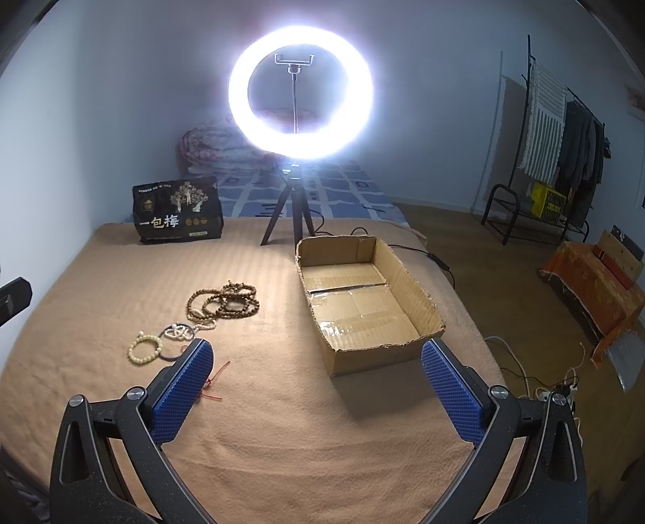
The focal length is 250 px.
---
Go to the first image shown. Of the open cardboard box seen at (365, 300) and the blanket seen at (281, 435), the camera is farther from the open cardboard box.
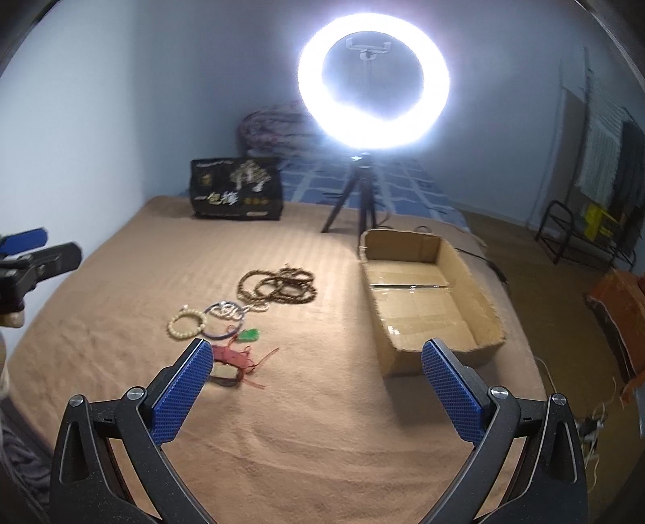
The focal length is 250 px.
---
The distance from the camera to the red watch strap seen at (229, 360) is 235 mm.
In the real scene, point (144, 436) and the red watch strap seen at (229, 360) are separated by 204 mm, point to point.
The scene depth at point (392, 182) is 923 mm.
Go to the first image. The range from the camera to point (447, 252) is 1260 mm.
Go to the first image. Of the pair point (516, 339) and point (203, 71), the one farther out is point (203, 71).
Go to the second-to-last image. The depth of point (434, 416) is 250 mm.
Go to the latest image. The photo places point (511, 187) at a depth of 1396 mm.
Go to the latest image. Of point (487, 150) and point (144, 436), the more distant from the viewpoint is point (487, 150).
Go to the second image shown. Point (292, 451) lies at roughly 200 mm from the camera.
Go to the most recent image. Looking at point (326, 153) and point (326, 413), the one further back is point (326, 153).
